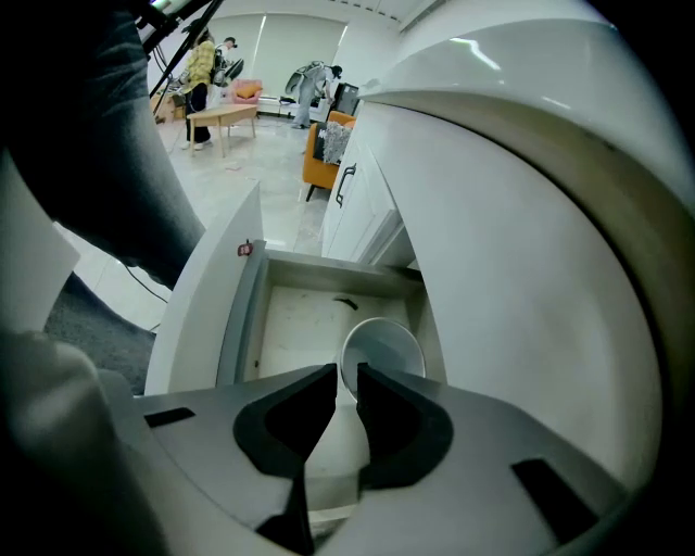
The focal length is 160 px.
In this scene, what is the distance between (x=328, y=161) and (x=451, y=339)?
3.770 ft

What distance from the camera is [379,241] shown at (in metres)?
0.205

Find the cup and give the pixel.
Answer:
[388,342]

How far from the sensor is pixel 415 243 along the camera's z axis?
0.395 ft

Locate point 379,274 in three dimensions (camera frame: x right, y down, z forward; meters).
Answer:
(0.041, -0.013, 0.206)

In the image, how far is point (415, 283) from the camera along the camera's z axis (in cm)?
22.8

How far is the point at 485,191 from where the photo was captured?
61 millimetres

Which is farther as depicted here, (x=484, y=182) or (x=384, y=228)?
(x=384, y=228)

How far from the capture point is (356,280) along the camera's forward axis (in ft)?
0.700

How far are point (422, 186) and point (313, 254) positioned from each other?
0.857 meters

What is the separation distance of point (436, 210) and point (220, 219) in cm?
14.9

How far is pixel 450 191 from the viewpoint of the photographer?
8.6 centimetres

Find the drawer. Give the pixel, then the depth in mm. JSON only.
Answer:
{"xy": [291, 318], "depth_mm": 201}

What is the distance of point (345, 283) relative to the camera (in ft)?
0.717

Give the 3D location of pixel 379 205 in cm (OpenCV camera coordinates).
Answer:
(4.2, -10.2, 19.5)

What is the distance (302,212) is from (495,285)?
1.202 meters

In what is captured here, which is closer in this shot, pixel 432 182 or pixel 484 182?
pixel 484 182

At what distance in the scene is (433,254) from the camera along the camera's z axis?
99 millimetres

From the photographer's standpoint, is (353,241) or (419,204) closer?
(419,204)
